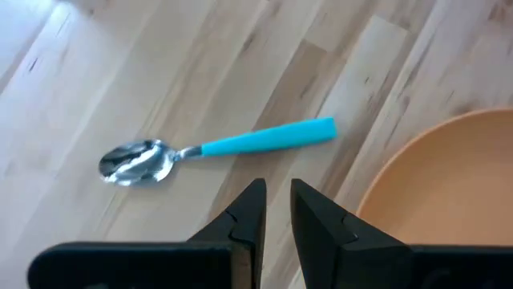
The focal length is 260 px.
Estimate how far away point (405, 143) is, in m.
0.217
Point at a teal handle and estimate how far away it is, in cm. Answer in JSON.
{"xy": [310, 132], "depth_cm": 21.2}
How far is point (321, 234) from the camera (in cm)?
7.0
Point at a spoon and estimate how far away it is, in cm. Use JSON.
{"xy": [136, 164], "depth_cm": 22.1}
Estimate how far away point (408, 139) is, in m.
0.217
